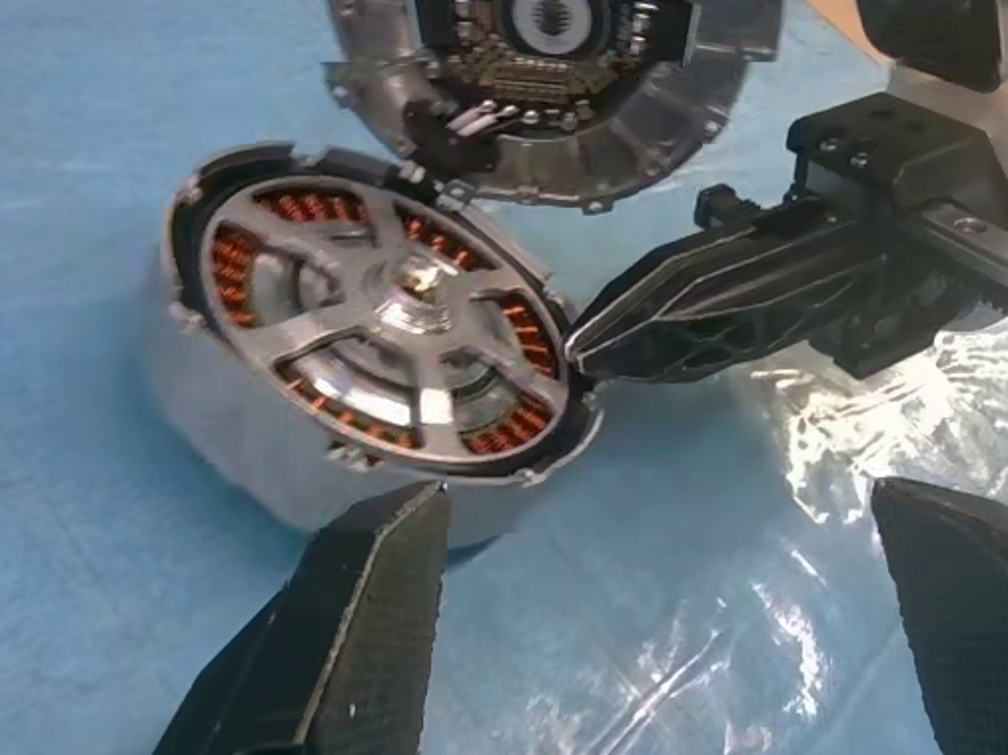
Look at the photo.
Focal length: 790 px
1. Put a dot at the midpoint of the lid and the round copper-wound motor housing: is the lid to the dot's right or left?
right
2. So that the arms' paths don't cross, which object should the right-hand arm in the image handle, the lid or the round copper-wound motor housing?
the lid
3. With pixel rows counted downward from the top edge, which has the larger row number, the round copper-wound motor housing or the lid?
the round copper-wound motor housing
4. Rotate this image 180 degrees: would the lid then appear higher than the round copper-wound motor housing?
no
